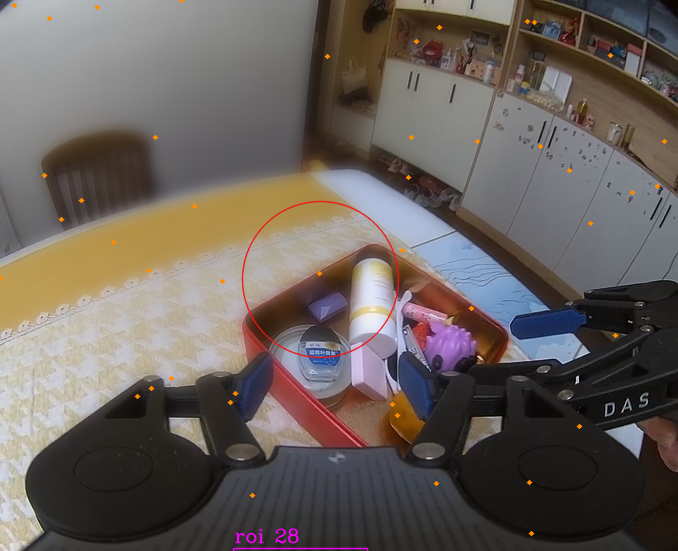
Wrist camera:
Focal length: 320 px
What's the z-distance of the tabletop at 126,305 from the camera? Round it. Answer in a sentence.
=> The distance between the camera and the tabletop at 126,305 comes out to 0.31 meters.
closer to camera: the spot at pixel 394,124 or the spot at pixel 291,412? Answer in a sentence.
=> Comparing the spot at pixel 394,124 with the spot at pixel 291,412, the nearer to the camera is the spot at pixel 291,412.
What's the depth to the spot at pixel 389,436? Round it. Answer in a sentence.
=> The estimated depth of the spot at pixel 389,436 from the camera is 0.25 meters.
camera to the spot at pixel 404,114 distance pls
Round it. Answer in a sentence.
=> In this image, the depth of the spot at pixel 404,114 is roughly 2.17 meters.
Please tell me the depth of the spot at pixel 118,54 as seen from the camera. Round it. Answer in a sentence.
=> The scene depth at the spot at pixel 118,54 is 0.62 meters.
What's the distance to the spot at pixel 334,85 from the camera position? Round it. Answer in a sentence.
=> The spot at pixel 334,85 is at a depth of 2.63 meters.
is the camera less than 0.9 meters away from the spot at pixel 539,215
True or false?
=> False.
